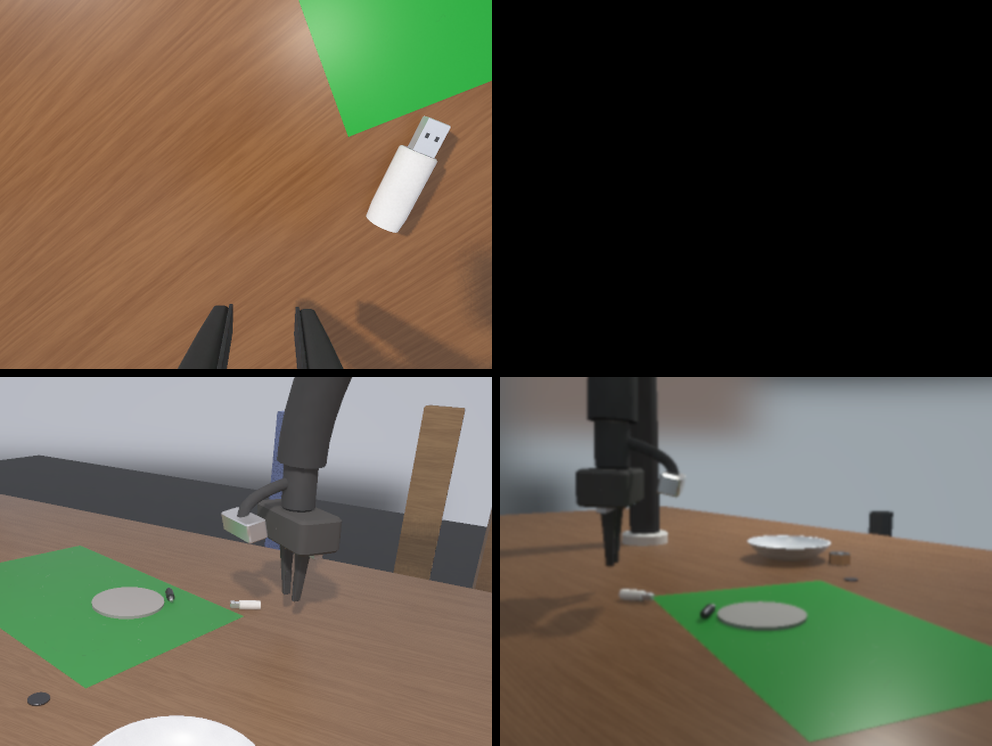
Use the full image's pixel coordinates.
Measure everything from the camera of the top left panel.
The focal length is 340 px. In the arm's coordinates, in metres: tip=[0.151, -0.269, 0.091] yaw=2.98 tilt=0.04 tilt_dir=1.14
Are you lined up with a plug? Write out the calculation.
Plug: pixel (407, 175)
Where the gripper would land: (266, 260)
Offset right in the picture: about 0.047 m
Offset up in the picture: about 0.041 m
Picture right, in the arm's axes = (cos(yaw), sin(yaw)) = (cos(2.98), sin(2.98)) = (-0.987, 0.161)
Picture up, in the arm's axes = (-sin(yaw), cos(yaw)) = (-0.161, -0.987)
Move = offset right * picture right + offset up * picture up = 0.047 * (-0.987, 0.161) + 0.041 * (-0.161, -0.987) = (-0.053, -0.033) m
Target = tip + move = (0.151, -0.269) + (-0.053, -0.033) = (0.098, -0.302) m
Distance to move = sqrt((-0.053)^2 + (-0.033)^2) = 0.062 m
Lined up (within 0.02 m)? 0.062 >= 0.02, so no
